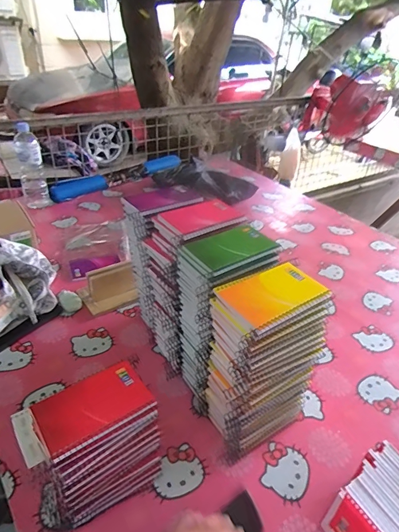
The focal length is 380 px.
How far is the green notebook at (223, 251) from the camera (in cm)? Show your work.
Opposite edges: (179, 251), (280, 246)
Real span ≈ 15.4 cm
Apparent span = √((280 - 179)² + (251 - 246)²) = 101 px
Depth = focal length × real span / apparent span = 380 × 15.4 / 101 = 57.9 cm
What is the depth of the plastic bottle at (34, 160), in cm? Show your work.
Opposite edges: (21, 122), (40, 208)
Real span ≈ 29.3 cm
Apparent span = √((40 - 21)² + (208 - 122)²) = 88 px
Depth = focal length × real span / apparent span = 380 × 29.3 / 88 = 126.5 cm
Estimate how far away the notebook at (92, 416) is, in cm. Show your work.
Opposite edges: (40, 435), (143, 382)
Real span ≈ 14.4 cm
Apparent span = √((143 - 40)² + (435 - 382)²) = 116 px
Depth = focal length × real span / apparent span = 380 × 14.4 / 116 = 47.2 cm
